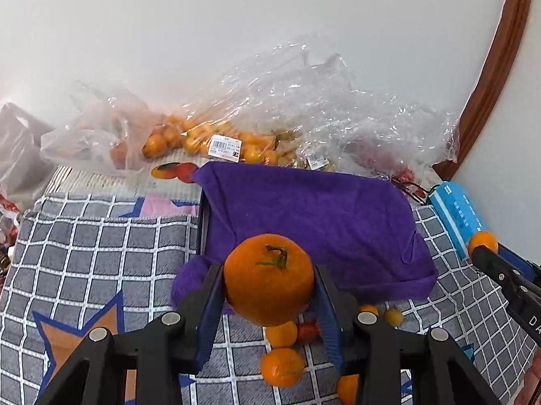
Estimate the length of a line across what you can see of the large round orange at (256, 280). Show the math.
Actual size: about 3.7 cm
Edges: (224, 284), (313, 275)
Size in the image = sqrt((313 - 224)^2 + (284 - 275)^2) = 89 px
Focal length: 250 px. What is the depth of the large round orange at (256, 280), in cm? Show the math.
Distance from the camera = focal length * actual size / size in the image = 250 * 3.7 / 89 = 10.4 cm
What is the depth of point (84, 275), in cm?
23.7
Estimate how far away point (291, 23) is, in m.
0.352
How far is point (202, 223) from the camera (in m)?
0.300
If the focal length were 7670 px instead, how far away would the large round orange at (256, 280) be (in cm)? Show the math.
Distance from the camera = focal length * actual size / size in the image = 7670 * 3.7 / 89 = 318.9 cm
